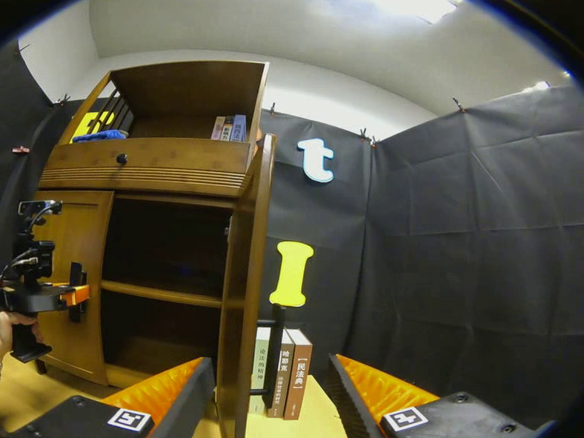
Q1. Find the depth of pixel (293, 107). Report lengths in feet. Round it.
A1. Along the camera's viewing axis, pixel (293, 107) is 5ft out.

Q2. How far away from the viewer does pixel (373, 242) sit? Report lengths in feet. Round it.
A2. Looking through the camera, pixel (373, 242) is about 4ft away.

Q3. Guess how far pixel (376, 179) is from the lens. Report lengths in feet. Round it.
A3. In this image, the depth of pixel (376, 179) is roughly 4ft.

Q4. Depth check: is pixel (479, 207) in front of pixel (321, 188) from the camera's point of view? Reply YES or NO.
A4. YES.

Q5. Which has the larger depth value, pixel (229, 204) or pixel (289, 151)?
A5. Looking at pixel (229, 204) and pixel (289, 151), the one further back is pixel (289, 151).

